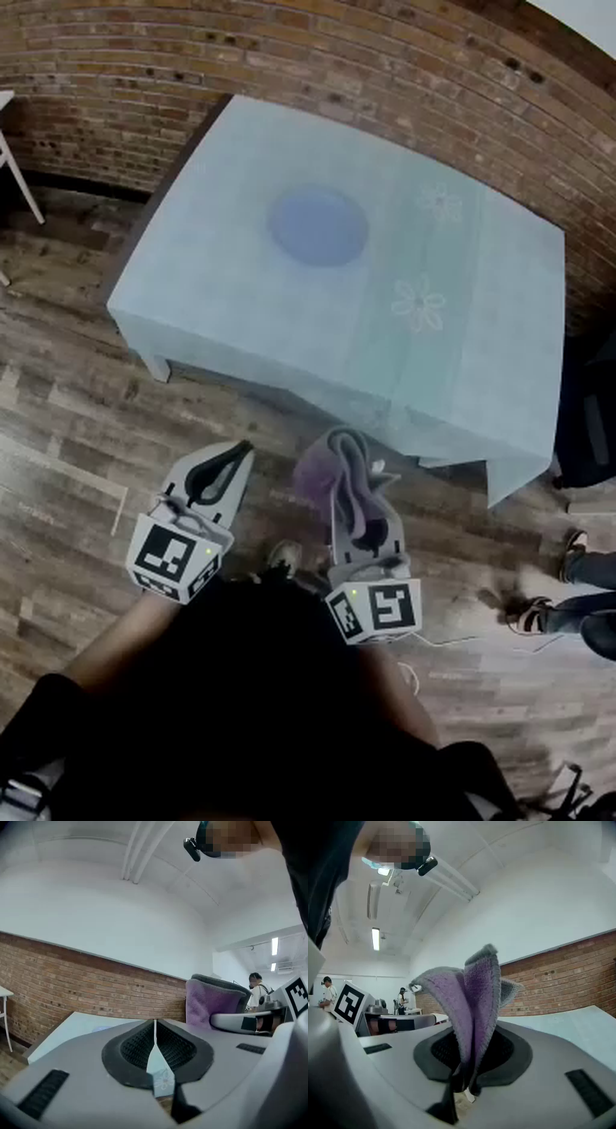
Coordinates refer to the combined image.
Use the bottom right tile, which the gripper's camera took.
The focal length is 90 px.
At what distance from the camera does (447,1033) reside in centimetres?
7.3

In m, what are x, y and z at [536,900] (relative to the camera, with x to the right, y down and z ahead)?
(0.793, -0.850, 0.624)

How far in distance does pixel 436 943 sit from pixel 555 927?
218.6 cm

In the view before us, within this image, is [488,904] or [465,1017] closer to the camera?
[465,1017]

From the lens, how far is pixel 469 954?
1341 millimetres

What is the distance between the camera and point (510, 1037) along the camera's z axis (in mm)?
58

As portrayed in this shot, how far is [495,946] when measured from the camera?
1023 millimetres

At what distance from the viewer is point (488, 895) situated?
110.1cm

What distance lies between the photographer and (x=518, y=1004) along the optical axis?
920 mm

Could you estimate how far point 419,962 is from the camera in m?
2.98

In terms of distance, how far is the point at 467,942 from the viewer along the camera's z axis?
54.49 inches

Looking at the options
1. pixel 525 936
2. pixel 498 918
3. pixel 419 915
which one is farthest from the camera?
pixel 419 915

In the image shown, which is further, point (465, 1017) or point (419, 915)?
point (419, 915)

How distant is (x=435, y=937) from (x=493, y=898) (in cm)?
159.5

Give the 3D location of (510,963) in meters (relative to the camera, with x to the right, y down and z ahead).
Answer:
(0.598, -0.147, 1.020)

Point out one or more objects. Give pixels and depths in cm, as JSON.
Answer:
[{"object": "cloth", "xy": [476, 995], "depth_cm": 7.8}]

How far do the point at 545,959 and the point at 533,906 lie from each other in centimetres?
62.3

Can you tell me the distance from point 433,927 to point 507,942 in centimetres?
213.8
